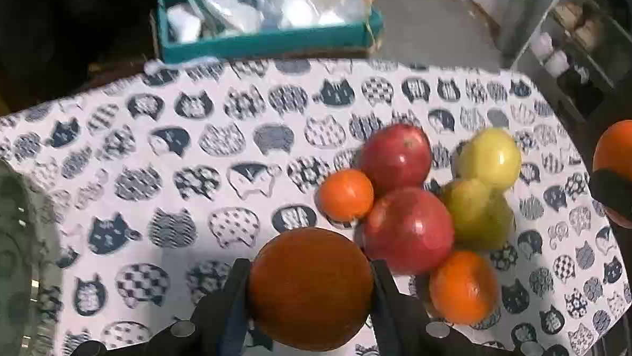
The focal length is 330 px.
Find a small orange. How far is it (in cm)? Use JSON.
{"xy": [346, 194], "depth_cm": 26.4}
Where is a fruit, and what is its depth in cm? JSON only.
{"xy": [311, 281], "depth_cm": 9.4}
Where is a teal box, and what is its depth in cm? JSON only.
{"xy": [361, 35], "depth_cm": 48.4}
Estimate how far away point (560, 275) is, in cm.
28.4
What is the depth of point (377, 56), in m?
1.025
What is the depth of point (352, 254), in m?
0.104
